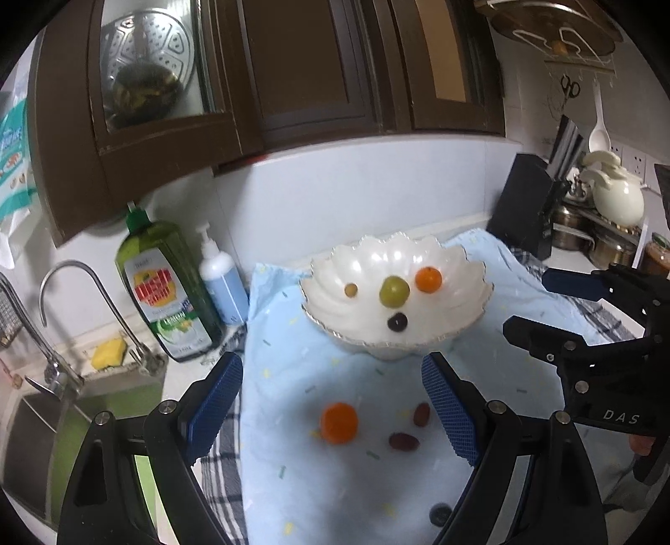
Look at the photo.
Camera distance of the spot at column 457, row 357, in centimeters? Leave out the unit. 30.3
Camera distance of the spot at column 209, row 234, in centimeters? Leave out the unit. 40.0
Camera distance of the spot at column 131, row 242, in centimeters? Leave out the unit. 26.7
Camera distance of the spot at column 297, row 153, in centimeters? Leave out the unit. 38.5
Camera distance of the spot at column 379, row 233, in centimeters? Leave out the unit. 50.9
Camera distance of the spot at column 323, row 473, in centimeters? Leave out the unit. 20.9
